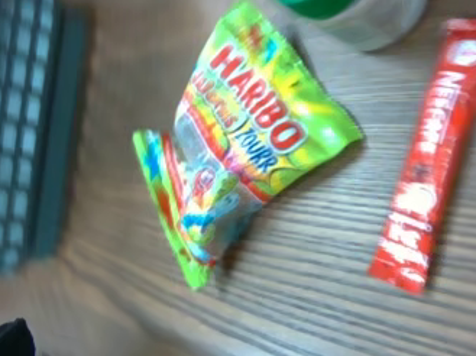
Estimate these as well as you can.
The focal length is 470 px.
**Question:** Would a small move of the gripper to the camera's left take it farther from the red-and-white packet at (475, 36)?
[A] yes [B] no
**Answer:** A

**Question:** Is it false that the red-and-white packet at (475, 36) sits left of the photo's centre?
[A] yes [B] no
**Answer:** A

